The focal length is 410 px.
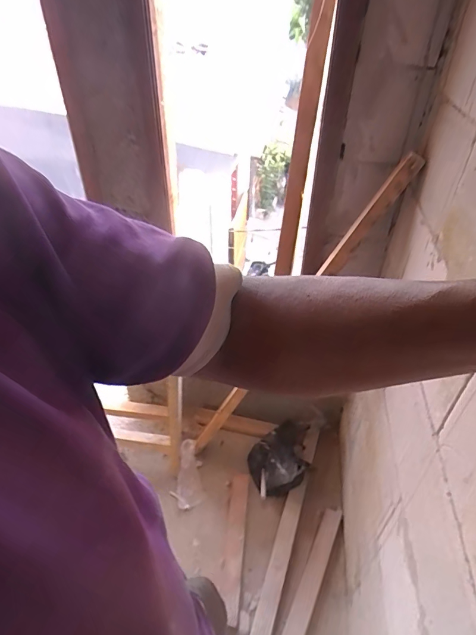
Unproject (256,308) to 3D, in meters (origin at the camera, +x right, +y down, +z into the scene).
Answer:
(0.014, -0.007, 0.303)

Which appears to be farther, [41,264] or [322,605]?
[322,605]

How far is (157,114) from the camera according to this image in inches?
38.25

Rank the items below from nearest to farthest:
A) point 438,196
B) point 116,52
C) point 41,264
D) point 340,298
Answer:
point 41,264, point 340,298, point 438,196, point 116,52

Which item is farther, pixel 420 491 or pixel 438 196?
pixel 438 196

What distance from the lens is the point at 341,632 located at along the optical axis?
1.11 meters

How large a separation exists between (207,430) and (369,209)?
0.92 m

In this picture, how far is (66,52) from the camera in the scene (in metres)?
0.90

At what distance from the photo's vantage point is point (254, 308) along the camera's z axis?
30.3 cm

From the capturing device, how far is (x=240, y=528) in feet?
4.41

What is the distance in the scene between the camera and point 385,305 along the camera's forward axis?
248mm

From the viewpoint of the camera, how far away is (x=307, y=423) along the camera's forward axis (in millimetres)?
1517

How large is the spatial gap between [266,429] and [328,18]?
1.31m

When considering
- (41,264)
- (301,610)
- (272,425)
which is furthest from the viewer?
(272,425)

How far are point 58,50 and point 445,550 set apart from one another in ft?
3.92

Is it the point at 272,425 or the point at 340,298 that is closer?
the point at 340,298

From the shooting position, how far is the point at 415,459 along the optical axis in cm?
75.6

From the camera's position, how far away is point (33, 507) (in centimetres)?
17.7

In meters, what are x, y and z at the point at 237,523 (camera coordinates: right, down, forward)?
(-0.001, 0.688, 1.357)

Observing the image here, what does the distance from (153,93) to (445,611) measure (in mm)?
1114

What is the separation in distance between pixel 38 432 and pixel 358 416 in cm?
118.2

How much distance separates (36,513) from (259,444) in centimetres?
144.3

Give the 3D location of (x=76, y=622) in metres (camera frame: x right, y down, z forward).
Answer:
(-0.074, 0.139, 0.186)
